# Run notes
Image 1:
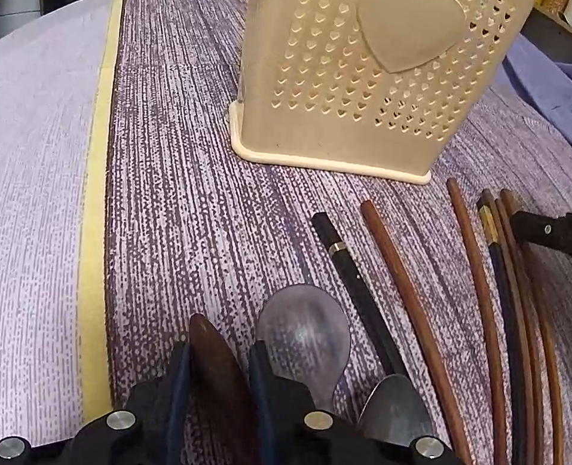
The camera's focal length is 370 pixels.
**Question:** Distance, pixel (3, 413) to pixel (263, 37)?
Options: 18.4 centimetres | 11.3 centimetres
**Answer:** 18.4 centimetres

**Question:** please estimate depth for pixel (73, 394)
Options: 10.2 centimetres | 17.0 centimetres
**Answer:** 10.2 centimetres

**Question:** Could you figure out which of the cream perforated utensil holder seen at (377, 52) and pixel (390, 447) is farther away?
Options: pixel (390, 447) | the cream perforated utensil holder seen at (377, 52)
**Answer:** the cream perforated utensil holder seen at (377, 52)

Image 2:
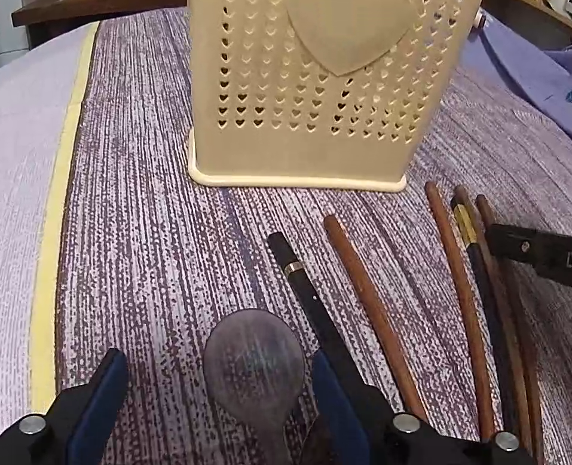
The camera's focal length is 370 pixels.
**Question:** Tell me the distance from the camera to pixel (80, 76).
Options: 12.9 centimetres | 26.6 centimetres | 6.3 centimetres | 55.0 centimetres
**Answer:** 26.6 centimetres

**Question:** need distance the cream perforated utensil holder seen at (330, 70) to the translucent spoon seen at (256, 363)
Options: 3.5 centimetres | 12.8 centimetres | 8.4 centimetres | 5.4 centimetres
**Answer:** 12.8 centimetres

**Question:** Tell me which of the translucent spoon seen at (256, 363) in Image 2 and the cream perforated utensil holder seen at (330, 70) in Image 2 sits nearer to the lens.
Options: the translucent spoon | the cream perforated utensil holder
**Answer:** the translucent spoon

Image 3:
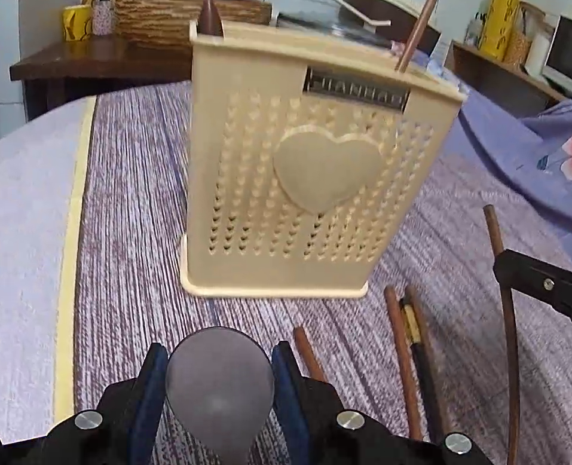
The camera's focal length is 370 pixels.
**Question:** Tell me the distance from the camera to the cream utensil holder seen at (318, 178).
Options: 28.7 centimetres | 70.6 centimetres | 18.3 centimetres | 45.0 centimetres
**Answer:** 18.3 centimetres

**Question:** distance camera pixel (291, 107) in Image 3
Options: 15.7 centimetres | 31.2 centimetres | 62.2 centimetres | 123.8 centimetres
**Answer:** 15.7 centimetres

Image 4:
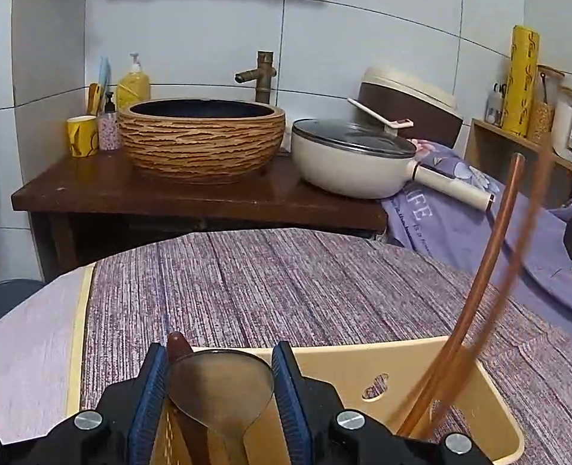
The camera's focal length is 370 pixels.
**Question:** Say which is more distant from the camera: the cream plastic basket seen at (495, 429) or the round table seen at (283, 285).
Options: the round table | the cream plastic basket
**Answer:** the round table

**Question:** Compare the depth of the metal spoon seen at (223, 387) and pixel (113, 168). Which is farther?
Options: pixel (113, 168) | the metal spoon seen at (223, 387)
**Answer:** pixel (113, 168)

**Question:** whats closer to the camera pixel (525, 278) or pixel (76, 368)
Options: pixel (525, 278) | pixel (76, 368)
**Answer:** pixel (76, 368)

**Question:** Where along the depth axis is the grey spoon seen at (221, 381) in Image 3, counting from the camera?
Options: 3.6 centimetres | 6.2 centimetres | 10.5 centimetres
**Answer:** 10.5 centimetres

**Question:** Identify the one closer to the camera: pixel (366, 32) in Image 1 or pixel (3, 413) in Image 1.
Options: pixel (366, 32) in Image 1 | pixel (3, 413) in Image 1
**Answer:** pixel (3, 413) in Image 1

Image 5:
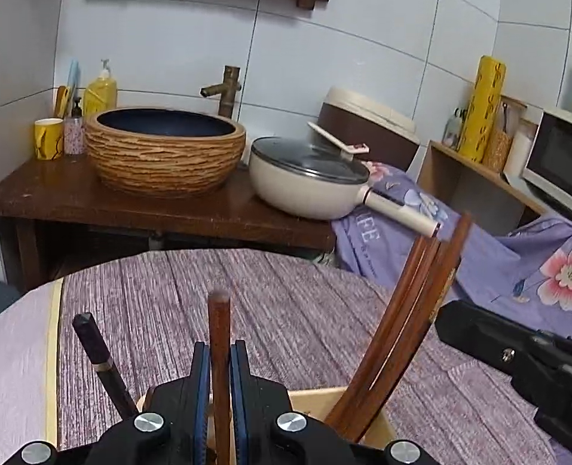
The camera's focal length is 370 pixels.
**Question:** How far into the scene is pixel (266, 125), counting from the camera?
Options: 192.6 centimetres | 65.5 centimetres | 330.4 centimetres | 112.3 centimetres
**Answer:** 112.3 centimetres

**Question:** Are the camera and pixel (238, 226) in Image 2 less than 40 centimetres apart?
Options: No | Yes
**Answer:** Yes

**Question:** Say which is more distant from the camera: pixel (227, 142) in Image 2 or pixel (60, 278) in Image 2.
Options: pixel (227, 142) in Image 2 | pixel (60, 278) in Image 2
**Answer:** pixel (227, 142) in Image 2

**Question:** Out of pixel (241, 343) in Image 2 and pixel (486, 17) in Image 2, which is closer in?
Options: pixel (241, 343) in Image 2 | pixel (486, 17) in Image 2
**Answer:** pixel (241, 343) in Image 2

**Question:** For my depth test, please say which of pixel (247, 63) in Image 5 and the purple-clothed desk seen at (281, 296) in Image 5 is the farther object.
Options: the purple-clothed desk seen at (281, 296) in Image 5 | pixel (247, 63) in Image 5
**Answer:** pixel (247, 63) in Image 5

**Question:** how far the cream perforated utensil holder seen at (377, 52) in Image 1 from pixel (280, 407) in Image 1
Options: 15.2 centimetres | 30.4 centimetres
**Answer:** 15.2 centimetres

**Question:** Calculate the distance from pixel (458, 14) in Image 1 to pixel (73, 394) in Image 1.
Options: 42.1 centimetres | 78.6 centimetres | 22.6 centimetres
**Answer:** 22.6 centimetres

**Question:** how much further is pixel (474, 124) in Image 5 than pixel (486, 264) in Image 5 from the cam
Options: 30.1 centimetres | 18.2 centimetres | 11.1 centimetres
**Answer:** 30.1 centimetres

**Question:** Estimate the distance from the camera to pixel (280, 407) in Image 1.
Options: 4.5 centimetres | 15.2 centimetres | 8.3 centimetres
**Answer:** 8.3 centimetres

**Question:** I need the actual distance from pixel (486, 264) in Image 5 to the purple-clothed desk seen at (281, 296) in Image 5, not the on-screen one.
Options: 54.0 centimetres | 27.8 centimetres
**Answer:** 54.0 centimetres

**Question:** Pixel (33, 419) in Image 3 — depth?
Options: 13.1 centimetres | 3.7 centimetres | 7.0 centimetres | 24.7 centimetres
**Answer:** 13.1 centimetres

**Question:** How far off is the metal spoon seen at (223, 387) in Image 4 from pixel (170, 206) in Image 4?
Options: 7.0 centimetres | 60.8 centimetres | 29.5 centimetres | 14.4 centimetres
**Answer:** 60.8 centimetres

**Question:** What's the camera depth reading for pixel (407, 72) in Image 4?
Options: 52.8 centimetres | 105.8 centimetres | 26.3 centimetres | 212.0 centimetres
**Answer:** 105.8 centimetres

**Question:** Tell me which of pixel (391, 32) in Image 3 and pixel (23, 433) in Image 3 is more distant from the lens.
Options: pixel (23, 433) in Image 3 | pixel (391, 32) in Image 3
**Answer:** pixel (391, 32) in Image 3

